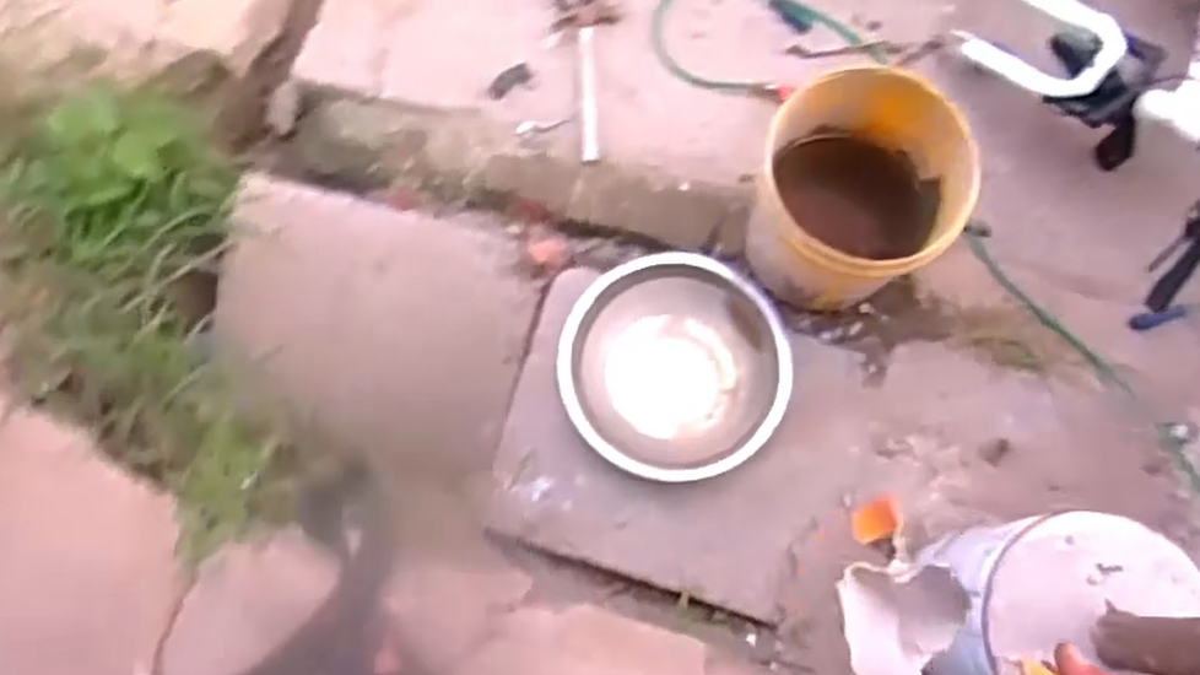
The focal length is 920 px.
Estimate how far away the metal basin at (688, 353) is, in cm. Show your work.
Edge pixels: (554, 369), (794, 370)
True size ≈ 41.6 cm
Size in the image = √((794 − 554)² + (370 − 369)²) = 240 px
Depth = focal length × true size / size in the image = 920 × 41.6 / 240 = 159.5 cm
